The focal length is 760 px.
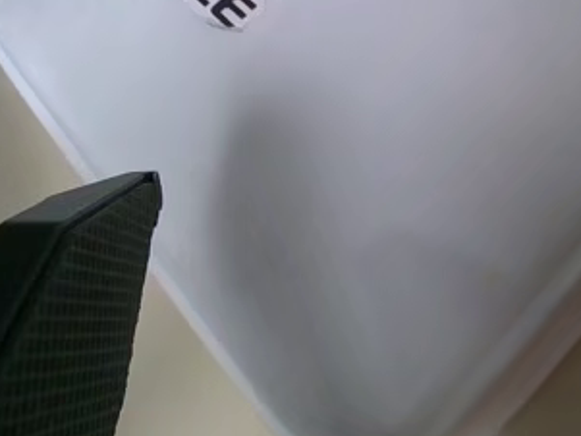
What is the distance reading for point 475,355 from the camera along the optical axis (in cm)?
8.8

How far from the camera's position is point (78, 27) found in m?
0.150

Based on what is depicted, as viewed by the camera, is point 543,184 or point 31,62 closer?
point 543,184

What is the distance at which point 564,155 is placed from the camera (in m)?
0.090

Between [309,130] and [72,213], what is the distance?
41 mm

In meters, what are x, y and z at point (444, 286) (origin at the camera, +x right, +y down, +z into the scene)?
(0.019, 0.008, 0.092)

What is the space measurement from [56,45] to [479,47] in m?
0.091

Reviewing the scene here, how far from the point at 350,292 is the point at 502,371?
2.2 cm

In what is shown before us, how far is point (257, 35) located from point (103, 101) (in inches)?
1.28

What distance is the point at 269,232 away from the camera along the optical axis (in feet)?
0.355

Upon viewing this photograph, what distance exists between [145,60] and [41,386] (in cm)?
8.0

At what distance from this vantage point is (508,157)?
9.3 cm

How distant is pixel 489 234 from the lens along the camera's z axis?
9.2cm

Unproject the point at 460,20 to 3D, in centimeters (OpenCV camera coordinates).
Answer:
(2.4, -2.7, 10.2)

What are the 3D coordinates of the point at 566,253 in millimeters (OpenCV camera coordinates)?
(32, 4, 87)

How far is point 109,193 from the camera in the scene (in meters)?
0.090

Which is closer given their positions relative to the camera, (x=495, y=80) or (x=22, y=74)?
(x=495, y=80)

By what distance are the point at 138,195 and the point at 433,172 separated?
0.037m

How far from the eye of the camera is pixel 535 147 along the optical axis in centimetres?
9.2

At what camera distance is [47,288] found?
0.231ft
